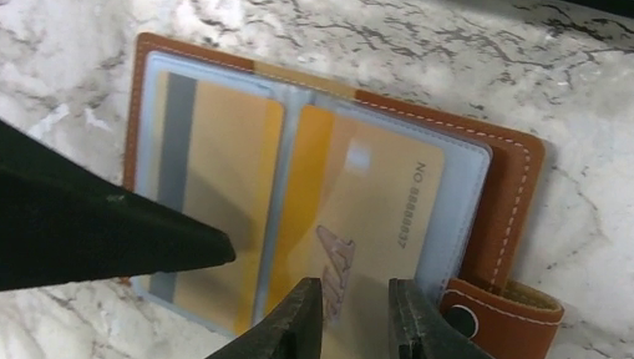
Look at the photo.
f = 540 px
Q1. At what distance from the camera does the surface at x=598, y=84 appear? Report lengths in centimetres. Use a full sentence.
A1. The camera sees the surface at x=598, y=84 at a depth of 13.1 cm.

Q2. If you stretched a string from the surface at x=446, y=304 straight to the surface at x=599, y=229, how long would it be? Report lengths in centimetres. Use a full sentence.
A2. The Euclidean distance from the surface at x=446, y=304 to the surface at x=599, y=229 measures 4.5 cm.

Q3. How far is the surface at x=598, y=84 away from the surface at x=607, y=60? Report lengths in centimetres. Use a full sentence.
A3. The straight-line distance between the surface at x=598, y=84 and the surface at x=607, y=60 is 0.6 cm.

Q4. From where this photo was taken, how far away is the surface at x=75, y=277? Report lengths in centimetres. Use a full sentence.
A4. The estimated depth of the surface at x=75, y=277 from the camera is 17.0 cm.

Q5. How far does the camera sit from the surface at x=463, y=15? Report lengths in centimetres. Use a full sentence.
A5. The surface at x=463, y=15 appears at a camera distance of 14.9 cm.

